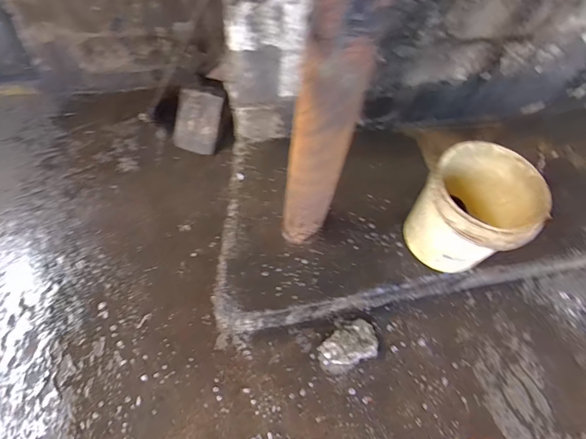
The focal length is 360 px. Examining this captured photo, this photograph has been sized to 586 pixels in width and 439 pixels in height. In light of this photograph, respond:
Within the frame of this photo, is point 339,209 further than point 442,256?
Yes

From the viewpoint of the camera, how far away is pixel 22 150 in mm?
1651

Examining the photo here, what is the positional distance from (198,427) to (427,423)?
2.573 ft

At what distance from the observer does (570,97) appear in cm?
183.9

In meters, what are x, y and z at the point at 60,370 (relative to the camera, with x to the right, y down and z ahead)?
(-0.821, 0.532, 1.240)

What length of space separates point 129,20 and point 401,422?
6.534ft

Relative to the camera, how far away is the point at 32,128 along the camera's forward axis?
1715 mm

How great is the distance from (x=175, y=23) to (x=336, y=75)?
1279 mm

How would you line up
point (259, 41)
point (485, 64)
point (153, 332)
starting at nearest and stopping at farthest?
point (259, 41)
point (153, 332)
point (485, 64)

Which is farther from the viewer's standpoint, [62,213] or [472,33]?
[62,213]

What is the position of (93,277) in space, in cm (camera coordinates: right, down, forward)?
(-77.9, 22.7, 138.4)

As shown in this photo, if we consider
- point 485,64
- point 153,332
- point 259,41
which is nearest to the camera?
point 259,41

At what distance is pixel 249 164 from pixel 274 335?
0.703 metres

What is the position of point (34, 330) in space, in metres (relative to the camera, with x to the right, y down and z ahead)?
(-0.951, 0.410, 1.292)

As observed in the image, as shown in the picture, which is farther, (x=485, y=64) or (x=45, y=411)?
(x=485, y=64)

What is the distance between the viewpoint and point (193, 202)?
1665mm

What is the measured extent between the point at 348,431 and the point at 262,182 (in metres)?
0.963

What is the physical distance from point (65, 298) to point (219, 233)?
0.632m

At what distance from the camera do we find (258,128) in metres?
1.541

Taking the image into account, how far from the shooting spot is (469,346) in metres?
1.431

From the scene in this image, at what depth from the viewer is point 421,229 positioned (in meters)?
1.274

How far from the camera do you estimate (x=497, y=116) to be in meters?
1.734

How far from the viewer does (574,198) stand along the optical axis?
1566 mm
